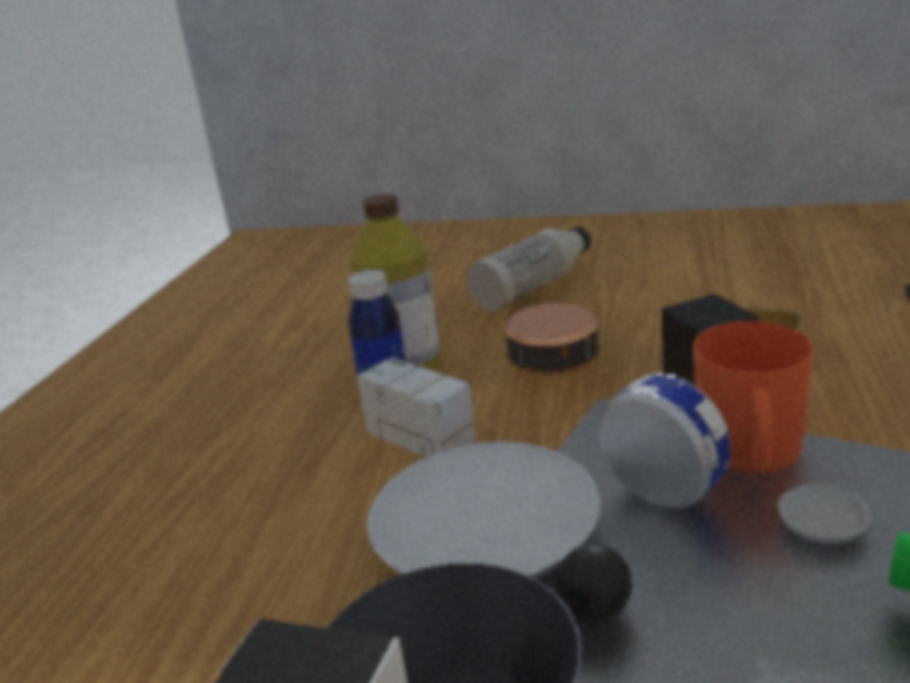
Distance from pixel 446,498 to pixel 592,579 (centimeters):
16.1
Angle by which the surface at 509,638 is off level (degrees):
52
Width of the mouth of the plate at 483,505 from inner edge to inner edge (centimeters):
14.8
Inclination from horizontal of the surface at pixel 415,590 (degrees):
53
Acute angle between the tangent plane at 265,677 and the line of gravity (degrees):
90
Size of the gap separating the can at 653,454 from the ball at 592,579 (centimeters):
7.8
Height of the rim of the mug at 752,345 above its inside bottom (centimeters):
7.7
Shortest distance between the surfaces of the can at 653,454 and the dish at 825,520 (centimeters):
3.7
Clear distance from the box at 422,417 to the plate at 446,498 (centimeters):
1.1
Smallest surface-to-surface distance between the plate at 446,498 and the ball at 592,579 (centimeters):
0.9
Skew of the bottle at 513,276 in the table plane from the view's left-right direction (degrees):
46
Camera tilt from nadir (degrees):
65
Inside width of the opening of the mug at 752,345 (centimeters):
7.8
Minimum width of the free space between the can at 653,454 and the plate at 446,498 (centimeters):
1.5
